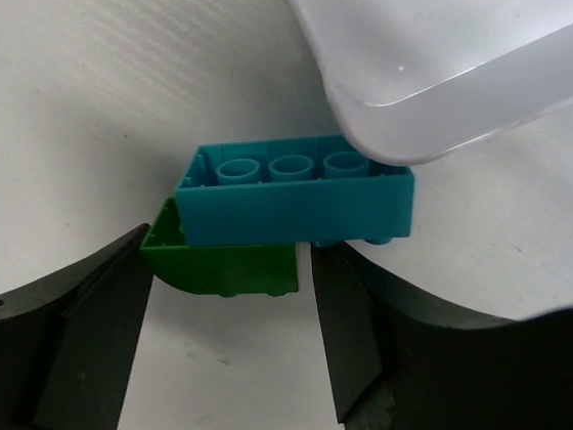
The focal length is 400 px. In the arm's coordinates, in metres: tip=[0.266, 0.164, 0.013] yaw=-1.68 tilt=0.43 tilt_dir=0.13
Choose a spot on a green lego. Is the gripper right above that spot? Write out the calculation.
Green lego: at (253, 268)
Going straight down, the gripper lands at: (233, 234)
Offset right in the image ~ 0.010 m
Offset up in the image ~ 0.008 m (as if seen from straight overhead; perspective puts the point's pixel below the landing spot)
Image right, in the arm's axes = (cos(yaw), sin(yaw)) = (cos(-1.68), sin(-1.68)) = (-0.109, -0.994)
Image up, in the arm's axes = (-sin(yaw), cos(yaw)) = (0.994, -0.109)
Move = offset right * image right + offset up * image up = 0.010 * (-0.109, -0.994) + 0.008 * (0.994, -0.109) = (0.007, -0.011) m
Goal = tip + move = (0.266, 0.164) + (0.007, -0.011) = (0.273, 0.153) m
Length of the move = sqrt(0.007**2 + (-0.011)**2) = 0.013 m
Lined up (within 0.02 m)? 0.013 < 0.02, so yes
